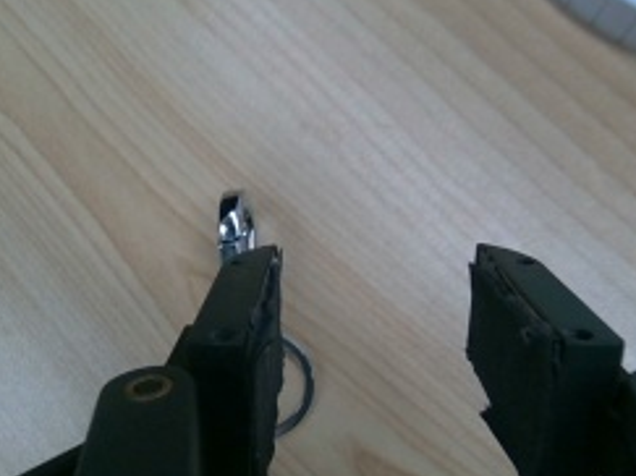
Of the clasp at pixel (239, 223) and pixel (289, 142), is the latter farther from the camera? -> Yes
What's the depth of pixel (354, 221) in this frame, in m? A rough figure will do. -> 0.17 m
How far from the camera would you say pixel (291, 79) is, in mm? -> 181 mm
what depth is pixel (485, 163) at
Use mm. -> 170 mm
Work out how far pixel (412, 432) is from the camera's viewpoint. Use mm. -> 153 mm
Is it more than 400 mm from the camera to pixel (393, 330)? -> No
